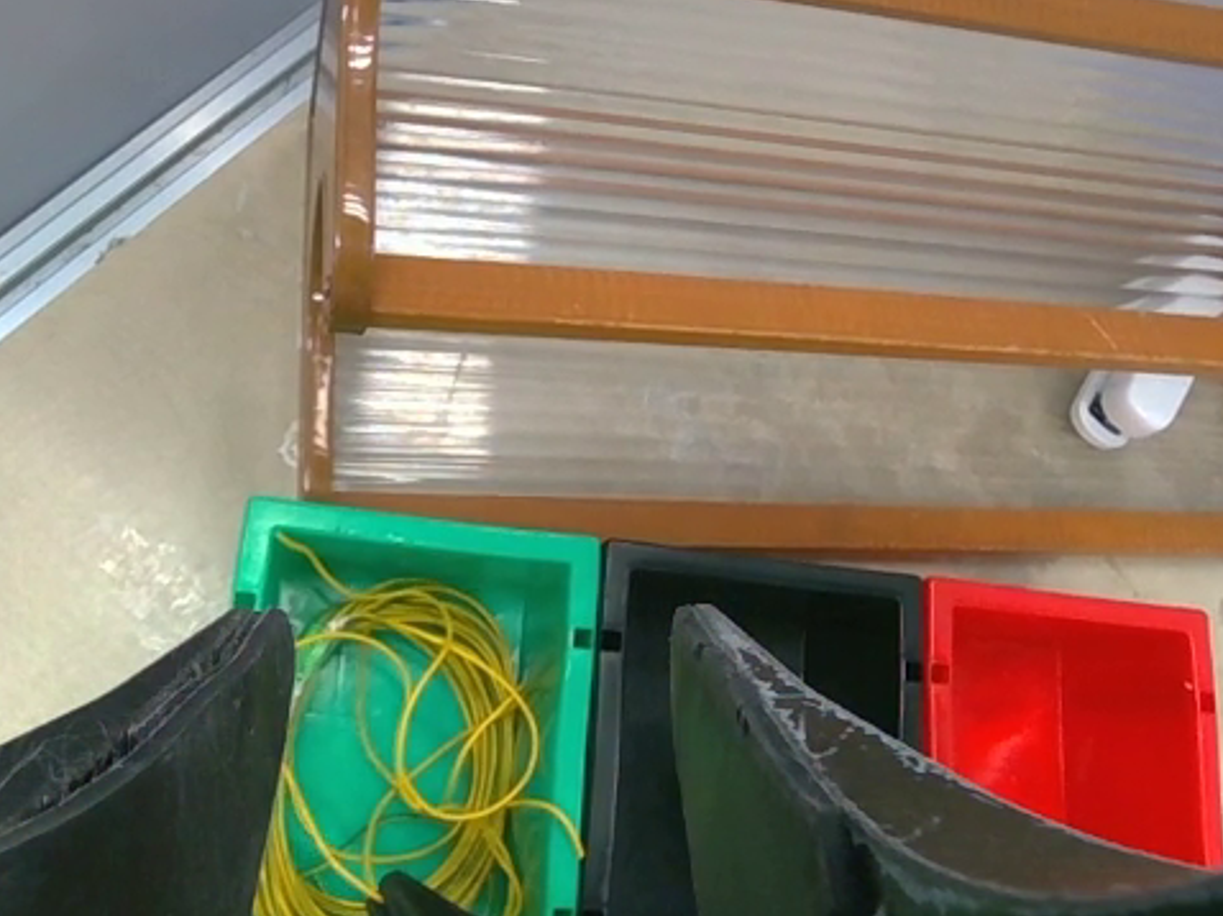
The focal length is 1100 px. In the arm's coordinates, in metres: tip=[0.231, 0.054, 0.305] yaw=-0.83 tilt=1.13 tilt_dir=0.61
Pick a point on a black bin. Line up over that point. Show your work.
Black bin: pixel (832, 615)
Going straight down, the gripper lands at: (318, 715)
Error right in the image ≈ 0.183 m
Error up in the image ≈ 0.036 m
Image right, in the arm's axes = (cos(yaw), sin(yaw)) = (cos(-0.83), sin(-0.83)) = (0.675, -0.738)
Image up, in the arm's axes = (-sin(yaw), cos(yaw)) = (0.738, 0.675)
Move = error right * image right + error up * image up = 0.183 * (0.675, -0.738) + 0.036 * (0.738, 0.675) = (0.150, -0.111) m
New position = tip + move = (0.231, 0.054) + (0.150, -0.111) = (0.381, -0.057) m
Length of the move = sqrt(0.150^2 + (-0.111)^2) = 0.187 m
Already lined up (within 0.02 m)? 0.187 >= 0.02, so no
